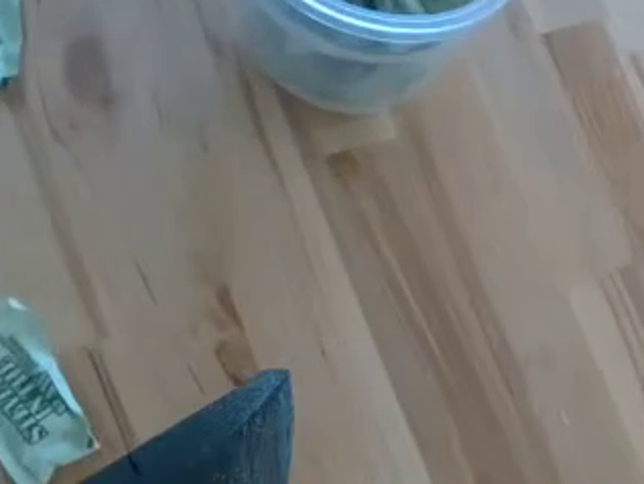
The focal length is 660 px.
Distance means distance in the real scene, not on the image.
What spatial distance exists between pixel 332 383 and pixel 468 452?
60 mm

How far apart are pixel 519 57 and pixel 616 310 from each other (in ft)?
0.411

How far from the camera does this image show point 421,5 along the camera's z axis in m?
0.217

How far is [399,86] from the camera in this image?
0.834 feet

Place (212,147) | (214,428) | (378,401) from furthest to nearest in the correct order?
(212,147) → (378,401) → (214,428)

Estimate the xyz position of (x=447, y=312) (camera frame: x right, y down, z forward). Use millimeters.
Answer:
(52, 29, 264)

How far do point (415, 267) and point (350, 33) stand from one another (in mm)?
102

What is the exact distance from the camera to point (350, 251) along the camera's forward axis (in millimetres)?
265

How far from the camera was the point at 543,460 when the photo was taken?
0.251m

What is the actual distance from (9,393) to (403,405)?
13.5 cm

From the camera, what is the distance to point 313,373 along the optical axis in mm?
249

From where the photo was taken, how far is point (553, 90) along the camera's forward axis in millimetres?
303

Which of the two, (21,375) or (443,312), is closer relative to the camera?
(21,375)

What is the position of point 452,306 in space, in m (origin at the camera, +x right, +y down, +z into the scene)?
(0.054, 0.026, 0.265)

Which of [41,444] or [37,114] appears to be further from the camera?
[37,114]

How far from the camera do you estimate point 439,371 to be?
25.6cm

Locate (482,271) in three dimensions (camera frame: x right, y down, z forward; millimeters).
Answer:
(68, 12, 271)

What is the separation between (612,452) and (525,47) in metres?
0.188

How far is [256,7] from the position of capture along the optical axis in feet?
0.774

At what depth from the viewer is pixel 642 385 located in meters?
0.267

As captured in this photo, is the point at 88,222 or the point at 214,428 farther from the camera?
the point at 88,222

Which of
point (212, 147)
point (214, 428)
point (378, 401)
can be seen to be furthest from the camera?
point (212, 147)

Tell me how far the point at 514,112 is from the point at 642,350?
121mm
